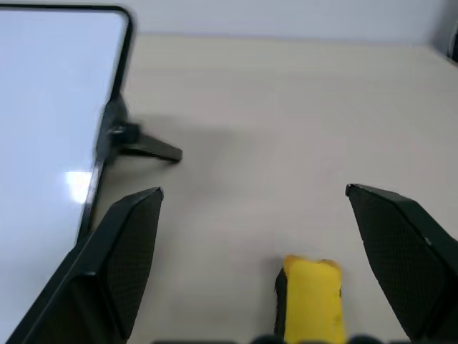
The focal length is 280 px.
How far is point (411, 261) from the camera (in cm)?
6.8
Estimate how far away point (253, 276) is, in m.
0.198
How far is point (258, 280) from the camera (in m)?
0.196
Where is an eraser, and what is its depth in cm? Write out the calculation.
Location: (312, 297)
Opposite edges: (276, 299), (340, 299)
Apparent span = 340 - 276 = 64 px
Physical span ~ 3.8 cm
Depth = focal length * physical span / apparent span = 280 * 3.8 / 64 = 16.6 cm
